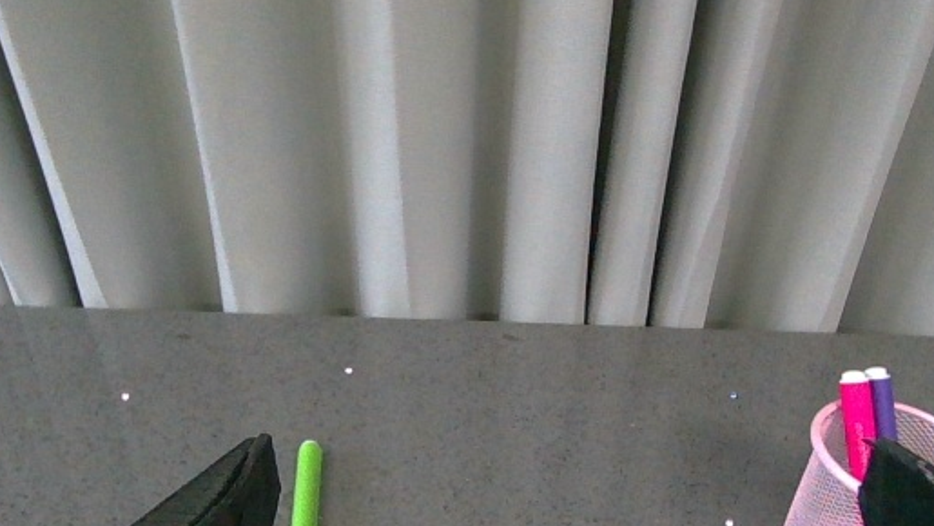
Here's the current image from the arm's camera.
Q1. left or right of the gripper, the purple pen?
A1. Right.

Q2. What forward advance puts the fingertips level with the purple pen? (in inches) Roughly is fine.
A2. Around 9 inches.

